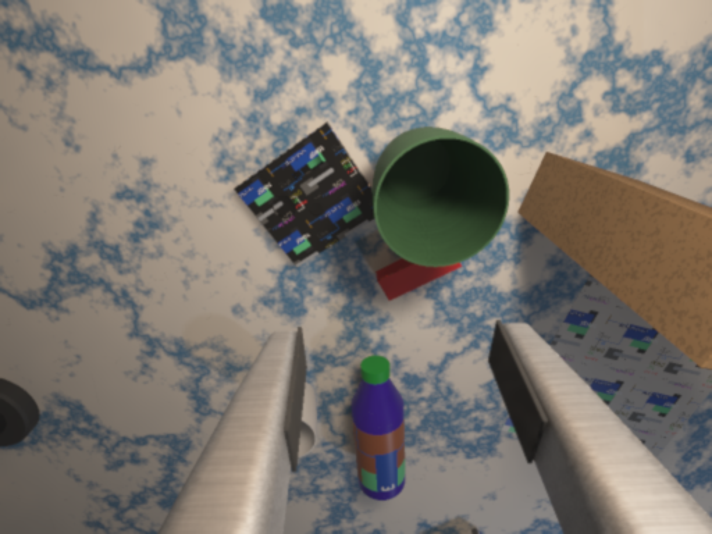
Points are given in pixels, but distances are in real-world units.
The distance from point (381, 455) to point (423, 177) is 0.290 m.
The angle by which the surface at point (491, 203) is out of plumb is 1 deg.
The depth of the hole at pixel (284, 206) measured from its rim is 0.006 m.
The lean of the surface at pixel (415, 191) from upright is 90 deg.
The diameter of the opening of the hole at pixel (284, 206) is 0.021 m.
